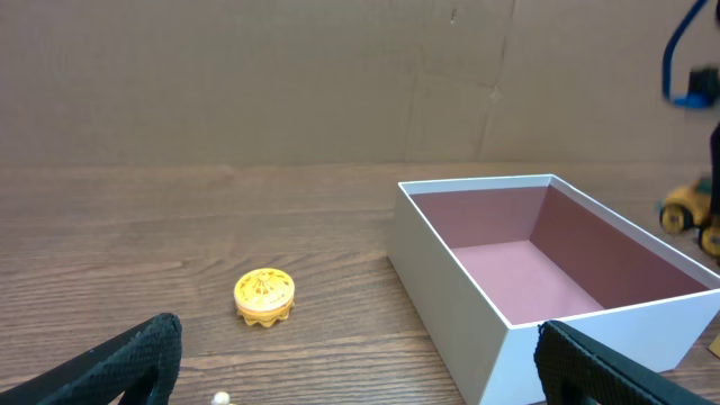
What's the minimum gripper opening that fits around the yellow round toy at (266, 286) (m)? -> 0.049 m.
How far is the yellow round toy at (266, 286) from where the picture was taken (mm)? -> 317 mm.
